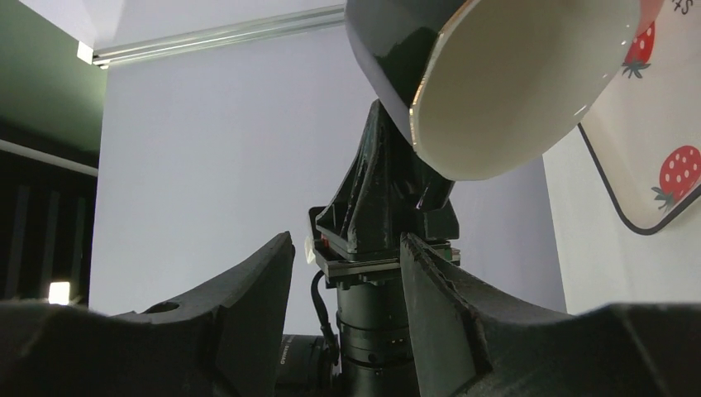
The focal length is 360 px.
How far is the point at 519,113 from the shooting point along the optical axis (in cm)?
13.2

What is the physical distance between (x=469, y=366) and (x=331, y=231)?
0.17m

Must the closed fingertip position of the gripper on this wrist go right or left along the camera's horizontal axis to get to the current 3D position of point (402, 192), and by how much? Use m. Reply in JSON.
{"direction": "right", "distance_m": 0.031}

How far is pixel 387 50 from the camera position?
128 mm

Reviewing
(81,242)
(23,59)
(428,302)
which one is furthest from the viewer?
(81,242)

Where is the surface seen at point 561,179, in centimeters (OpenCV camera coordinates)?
(31.1, -3.0, 51.8)

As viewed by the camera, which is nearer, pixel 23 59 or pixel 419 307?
pixel 419 307

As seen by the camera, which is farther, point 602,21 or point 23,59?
point 23,59

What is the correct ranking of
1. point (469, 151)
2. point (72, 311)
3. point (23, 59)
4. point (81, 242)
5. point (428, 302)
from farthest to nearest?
1. point (81, 242)
2. point (23, 59)
3. point (469, 151)
4. point (428, 302)
5. point (72, 311)

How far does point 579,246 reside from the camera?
0.48 m

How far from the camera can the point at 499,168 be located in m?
0.15

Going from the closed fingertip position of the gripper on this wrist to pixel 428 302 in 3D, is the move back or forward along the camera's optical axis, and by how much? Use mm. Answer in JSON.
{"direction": "back", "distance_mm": 53}

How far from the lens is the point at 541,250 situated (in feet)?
2.00

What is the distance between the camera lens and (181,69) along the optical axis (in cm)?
80.6

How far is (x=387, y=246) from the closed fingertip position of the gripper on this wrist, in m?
0.05

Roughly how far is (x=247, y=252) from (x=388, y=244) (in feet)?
1.86

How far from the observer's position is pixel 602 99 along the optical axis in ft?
1.28

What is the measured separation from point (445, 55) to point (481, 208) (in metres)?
0.57

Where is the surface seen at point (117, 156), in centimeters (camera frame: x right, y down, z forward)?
(-52.0, -9.7, 79.8)

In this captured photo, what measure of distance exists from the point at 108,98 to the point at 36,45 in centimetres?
62.0

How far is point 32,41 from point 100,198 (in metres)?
0.77

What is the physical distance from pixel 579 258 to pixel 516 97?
455 mm

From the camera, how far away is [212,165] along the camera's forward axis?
75.0 cm

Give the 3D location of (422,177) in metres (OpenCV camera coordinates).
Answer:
(0.039, -0.012, 0.190)

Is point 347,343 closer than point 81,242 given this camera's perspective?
Yes

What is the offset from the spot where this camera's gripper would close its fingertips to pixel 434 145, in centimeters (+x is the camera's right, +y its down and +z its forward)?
(3.2, -3.6, -2.4)

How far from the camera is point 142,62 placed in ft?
2.72
